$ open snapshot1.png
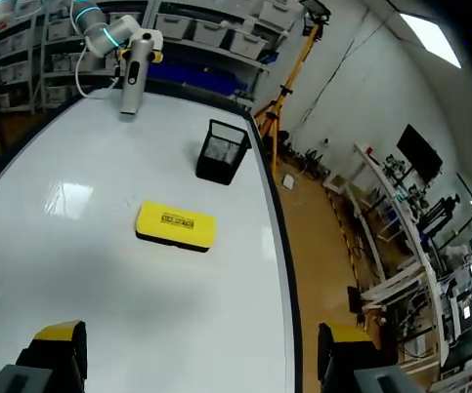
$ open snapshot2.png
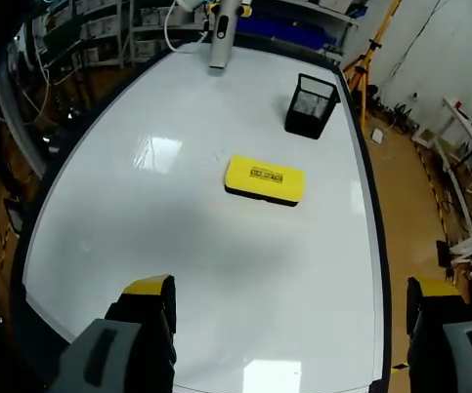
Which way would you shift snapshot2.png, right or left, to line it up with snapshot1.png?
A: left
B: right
A

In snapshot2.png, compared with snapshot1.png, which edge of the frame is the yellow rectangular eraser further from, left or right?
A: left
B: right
A

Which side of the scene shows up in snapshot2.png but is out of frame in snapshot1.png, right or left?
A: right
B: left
B

